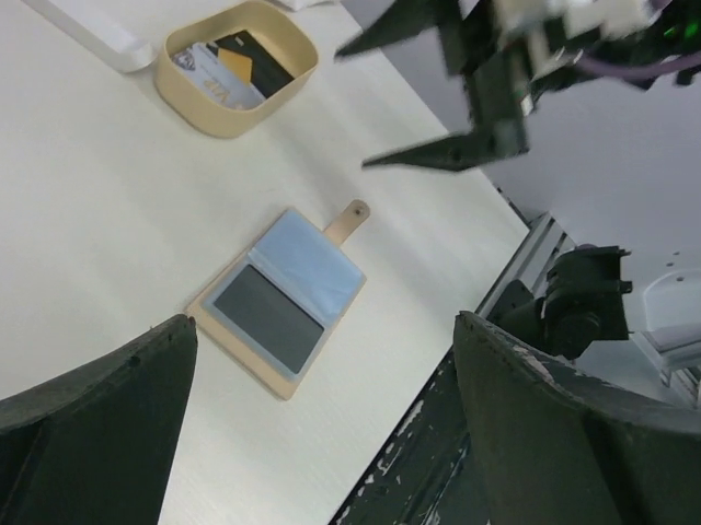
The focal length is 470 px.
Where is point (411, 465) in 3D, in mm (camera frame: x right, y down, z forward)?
(51, 171, 398)

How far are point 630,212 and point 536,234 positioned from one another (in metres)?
0.14

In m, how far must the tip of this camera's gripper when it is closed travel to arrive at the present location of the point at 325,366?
0.26

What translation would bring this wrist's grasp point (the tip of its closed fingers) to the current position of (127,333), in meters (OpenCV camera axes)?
(-0.144, 0.029, 0.167)

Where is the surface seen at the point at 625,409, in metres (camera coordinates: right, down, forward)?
(0.043, 0.023, 0.075)

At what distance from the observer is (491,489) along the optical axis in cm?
11.7

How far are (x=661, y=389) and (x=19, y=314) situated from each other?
2.594 ft

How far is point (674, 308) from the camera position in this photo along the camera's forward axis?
16.05 inches

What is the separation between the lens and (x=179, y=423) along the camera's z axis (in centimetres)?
12.7

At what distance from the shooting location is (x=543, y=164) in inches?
28.89

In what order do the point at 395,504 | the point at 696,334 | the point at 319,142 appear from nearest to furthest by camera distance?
the point at 395,504 → the point at 319,142 → the point at 696,334

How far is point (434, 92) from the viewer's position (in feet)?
2.35

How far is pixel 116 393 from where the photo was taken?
8.9 cm

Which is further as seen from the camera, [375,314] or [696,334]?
[696,334]

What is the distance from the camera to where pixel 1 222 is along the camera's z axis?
300mm

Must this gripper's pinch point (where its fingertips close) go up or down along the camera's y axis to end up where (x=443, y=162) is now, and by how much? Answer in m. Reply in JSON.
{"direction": "up", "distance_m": 0.088}

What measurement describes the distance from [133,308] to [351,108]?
37.5cm

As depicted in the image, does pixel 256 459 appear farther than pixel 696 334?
No

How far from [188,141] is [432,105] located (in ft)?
1.36

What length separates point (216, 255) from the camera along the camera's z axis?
383 millimetres

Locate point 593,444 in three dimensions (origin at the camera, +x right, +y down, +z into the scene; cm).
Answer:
(3.6, 2.7, 7.2)

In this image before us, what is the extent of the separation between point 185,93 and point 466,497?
0.43m

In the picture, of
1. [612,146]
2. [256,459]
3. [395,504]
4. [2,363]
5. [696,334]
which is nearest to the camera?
[2,363]

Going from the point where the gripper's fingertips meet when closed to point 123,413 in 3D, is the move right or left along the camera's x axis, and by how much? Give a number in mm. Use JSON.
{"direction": "left", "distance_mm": 37}

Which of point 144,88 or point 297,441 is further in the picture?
point 144,88

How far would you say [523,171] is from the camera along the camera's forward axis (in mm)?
754

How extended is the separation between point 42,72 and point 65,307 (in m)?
0.20
